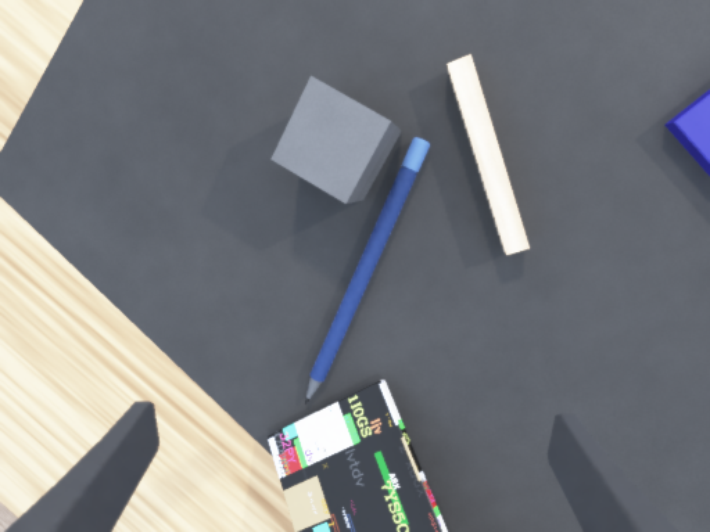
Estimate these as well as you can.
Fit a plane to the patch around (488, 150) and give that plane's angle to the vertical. around 90 deg
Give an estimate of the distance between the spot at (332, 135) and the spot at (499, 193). around 7.2 centimetres
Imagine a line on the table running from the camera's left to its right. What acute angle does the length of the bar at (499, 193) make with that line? around 70 deg
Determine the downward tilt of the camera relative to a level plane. around 74 deg
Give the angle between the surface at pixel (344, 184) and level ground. around 1 deg
